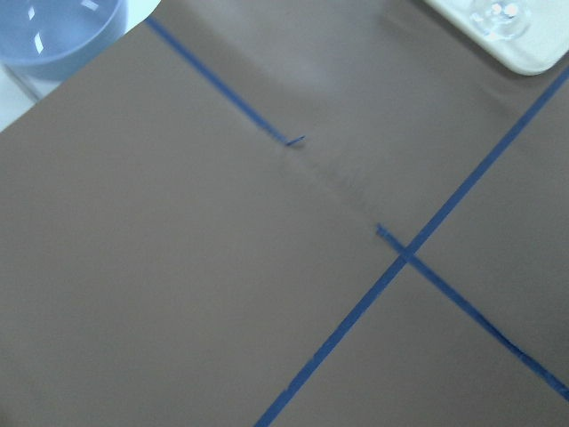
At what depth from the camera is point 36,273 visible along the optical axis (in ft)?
1.298

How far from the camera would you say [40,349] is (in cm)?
37.6

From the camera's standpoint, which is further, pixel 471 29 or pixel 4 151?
pixel 471 29

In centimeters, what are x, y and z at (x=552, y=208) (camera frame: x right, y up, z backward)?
(27.2, 0.7, -41.9)

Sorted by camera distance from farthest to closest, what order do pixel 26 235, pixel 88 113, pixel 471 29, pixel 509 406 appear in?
pixel 471 29
pixel 88 113
pixel 26 235
pixel 509 406

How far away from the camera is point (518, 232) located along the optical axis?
1.348 feet

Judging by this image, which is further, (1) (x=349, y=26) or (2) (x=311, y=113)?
(1) (x=349, y=26)

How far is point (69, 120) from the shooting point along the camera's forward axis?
0.443m

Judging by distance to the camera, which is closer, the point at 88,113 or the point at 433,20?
the point at 88,113

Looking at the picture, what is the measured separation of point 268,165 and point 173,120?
11.4cm

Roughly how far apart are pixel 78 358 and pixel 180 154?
216 mm

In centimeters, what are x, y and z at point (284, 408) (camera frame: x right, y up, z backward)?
(-0.1, -16.9, -36.3)

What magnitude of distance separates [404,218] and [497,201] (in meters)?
0.098

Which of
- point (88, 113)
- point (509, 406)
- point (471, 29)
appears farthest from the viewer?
point (471, 29)

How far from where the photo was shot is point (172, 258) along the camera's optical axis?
1.315ft

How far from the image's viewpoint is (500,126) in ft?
1.459

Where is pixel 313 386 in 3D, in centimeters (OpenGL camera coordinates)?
(2.5, -15.2, -36.8)

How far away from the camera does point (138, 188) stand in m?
0.421

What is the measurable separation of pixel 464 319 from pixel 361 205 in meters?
0.145

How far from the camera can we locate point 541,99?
0.455m

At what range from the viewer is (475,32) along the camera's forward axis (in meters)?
0.474

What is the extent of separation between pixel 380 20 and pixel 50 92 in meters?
0.383

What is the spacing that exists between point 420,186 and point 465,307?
0.126 meters
